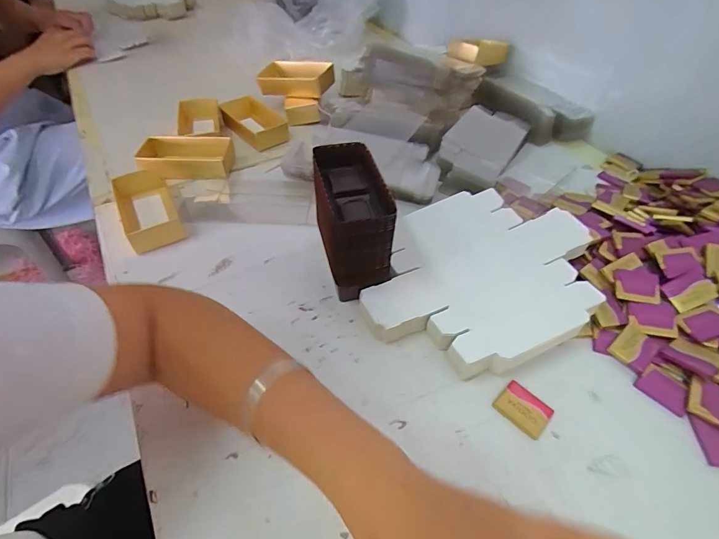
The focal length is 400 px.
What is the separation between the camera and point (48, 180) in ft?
2.81

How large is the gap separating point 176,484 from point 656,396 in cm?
39.5

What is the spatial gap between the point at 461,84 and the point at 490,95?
0.05m

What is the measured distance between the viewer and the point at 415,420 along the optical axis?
0.33m

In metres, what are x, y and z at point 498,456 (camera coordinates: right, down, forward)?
(0.108, 0.145, 0.311)

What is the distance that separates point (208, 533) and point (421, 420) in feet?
0.56

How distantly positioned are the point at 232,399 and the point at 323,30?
2.602 ft

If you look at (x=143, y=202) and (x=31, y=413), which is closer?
(x=31, y=413)

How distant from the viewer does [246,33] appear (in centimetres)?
88.7

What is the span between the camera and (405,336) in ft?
1.23

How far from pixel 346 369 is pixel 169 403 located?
15.0cm

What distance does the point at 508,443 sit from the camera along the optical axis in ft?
1.04

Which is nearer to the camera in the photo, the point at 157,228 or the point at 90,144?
the point at 157,228

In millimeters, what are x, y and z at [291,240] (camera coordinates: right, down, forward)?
(-80, -35, 467)

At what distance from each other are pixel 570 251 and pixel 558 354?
0.377ft

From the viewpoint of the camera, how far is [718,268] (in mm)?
392

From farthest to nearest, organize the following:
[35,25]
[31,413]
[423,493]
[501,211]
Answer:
[35,25] → [501,211] → [31,413] → [423,493]

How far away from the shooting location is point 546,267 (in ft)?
1.30

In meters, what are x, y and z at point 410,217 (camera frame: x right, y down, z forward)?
(0.058, -0.060, 0.452)

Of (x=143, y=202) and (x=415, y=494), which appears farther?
(x=143, y=202)

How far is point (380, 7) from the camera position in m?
0.91

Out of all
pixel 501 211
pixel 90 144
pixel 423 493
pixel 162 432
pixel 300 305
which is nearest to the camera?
pixel 423 493

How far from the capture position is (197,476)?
0.30 m
